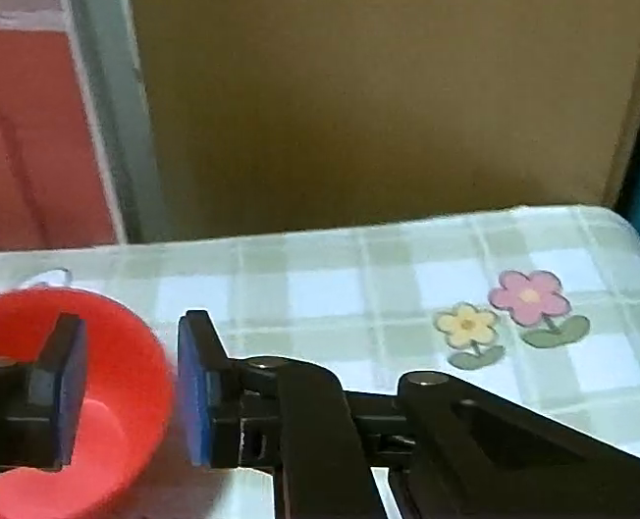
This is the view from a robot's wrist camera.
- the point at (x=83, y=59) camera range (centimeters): 34.1
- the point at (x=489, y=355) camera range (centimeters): 34.3
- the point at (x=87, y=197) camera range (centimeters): 39.9
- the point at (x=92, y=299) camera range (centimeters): 29.3
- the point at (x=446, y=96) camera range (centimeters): 40.2
